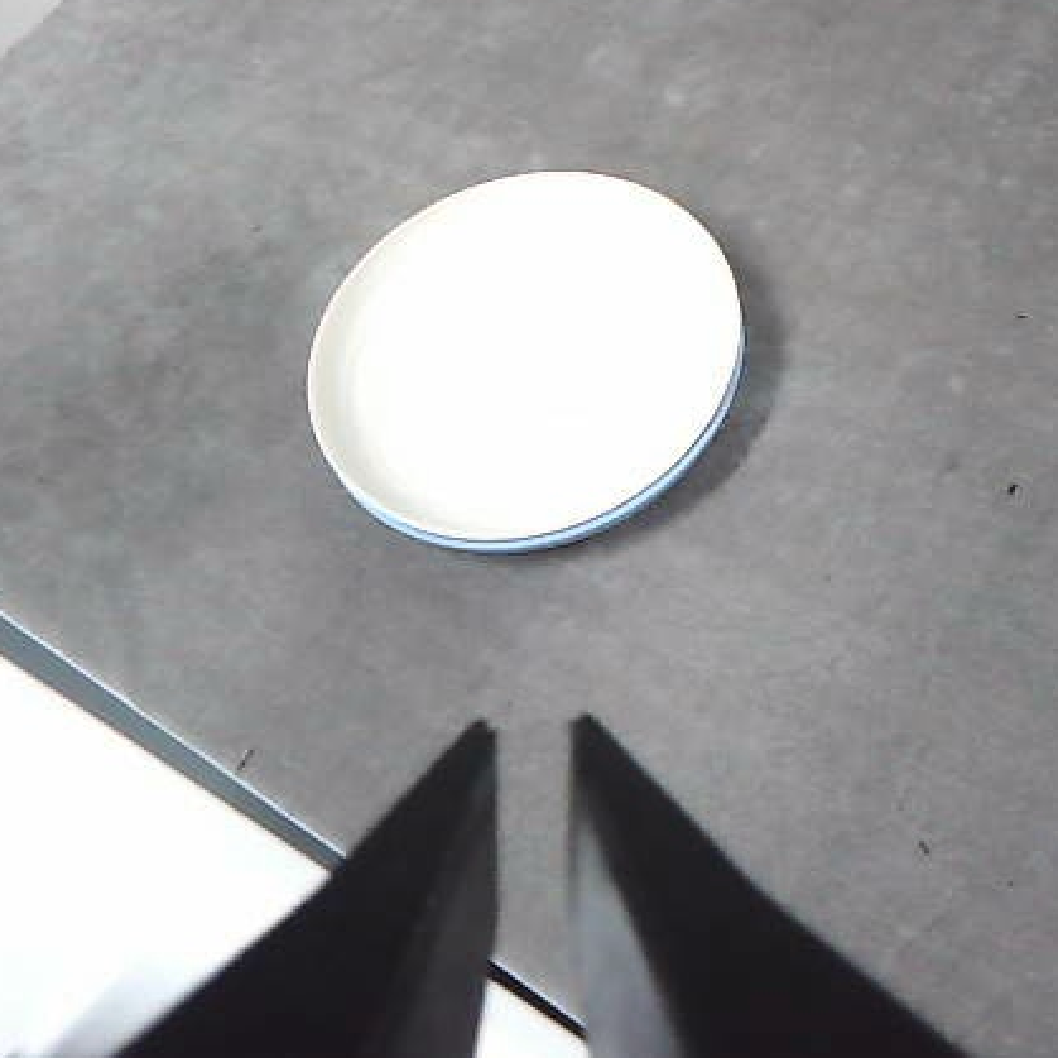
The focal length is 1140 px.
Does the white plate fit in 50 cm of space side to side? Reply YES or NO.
YES
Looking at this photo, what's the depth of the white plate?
53.6 cm
